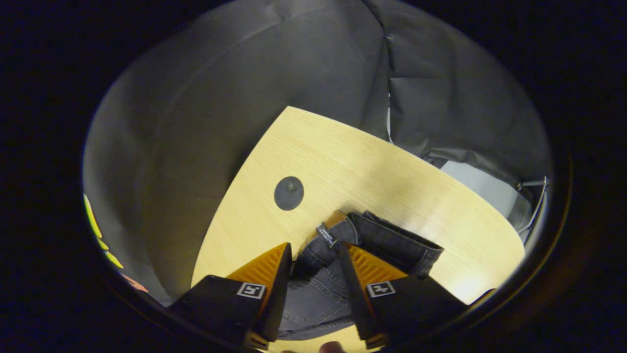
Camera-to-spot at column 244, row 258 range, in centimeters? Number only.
24.7
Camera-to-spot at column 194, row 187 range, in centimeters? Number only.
24.3
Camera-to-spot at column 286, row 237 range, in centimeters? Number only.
21.9
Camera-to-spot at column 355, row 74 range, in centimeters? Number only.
29.3
